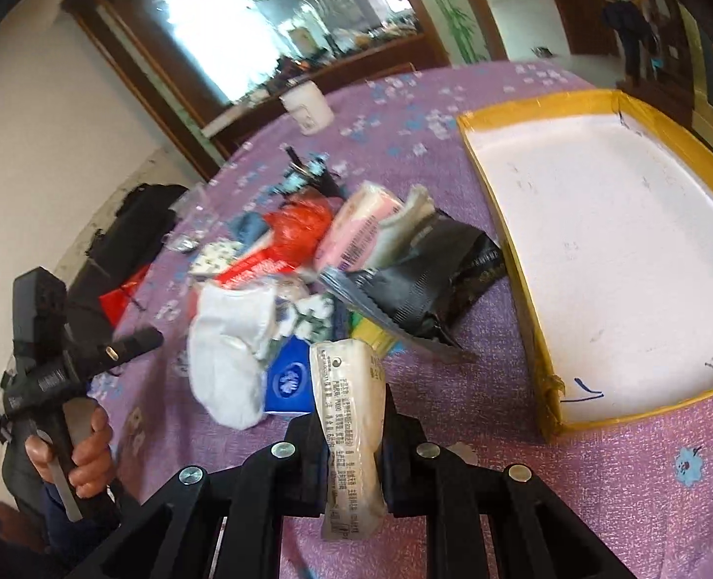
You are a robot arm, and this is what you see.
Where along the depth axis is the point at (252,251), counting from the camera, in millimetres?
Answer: ~263mm
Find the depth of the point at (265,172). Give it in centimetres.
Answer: ~56.9cm
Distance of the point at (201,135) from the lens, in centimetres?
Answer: ~147.8cm
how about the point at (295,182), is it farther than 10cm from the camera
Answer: yes
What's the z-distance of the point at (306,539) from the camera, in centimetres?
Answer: ~12.1cm
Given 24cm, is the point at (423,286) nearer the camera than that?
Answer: yes
